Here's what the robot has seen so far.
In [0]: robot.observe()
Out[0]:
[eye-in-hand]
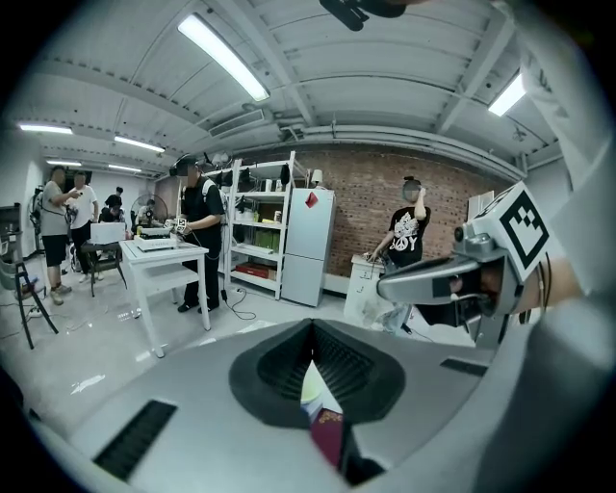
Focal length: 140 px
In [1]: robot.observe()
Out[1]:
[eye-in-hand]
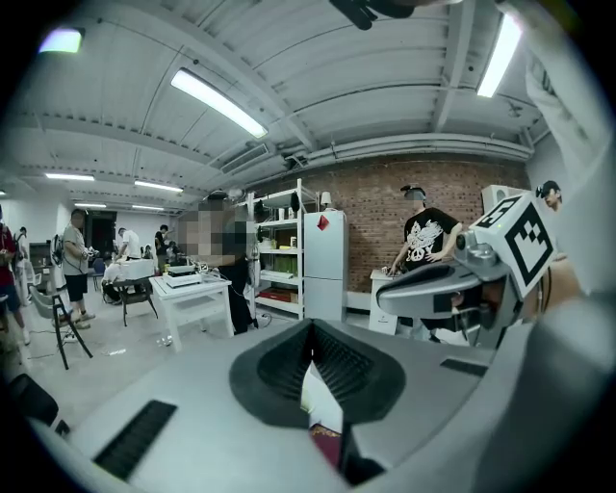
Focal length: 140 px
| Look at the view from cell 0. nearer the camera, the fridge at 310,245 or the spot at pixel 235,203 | the fridge at 310,245 |
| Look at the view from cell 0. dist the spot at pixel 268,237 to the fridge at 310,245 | 76 centimetres |
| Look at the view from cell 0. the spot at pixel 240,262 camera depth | 260 centimetres |
